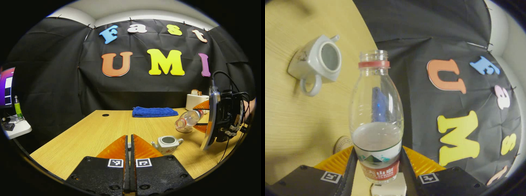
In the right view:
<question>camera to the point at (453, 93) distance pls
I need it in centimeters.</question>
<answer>Around 66.3 centimeters.</answer>
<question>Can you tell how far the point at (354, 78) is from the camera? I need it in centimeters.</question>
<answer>33.3 centimeters or so.</answer>
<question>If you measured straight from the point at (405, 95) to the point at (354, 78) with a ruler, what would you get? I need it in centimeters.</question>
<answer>It comes to 38.5 centimeters.</answer>
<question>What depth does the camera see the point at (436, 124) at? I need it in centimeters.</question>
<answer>Around 56.2 centimeters.</answer>
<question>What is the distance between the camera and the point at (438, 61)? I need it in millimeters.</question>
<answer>The point at (438, 61) sits about 755 millimeters away.</answer>
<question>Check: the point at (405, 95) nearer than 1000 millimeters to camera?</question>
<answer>Yes.</answer>
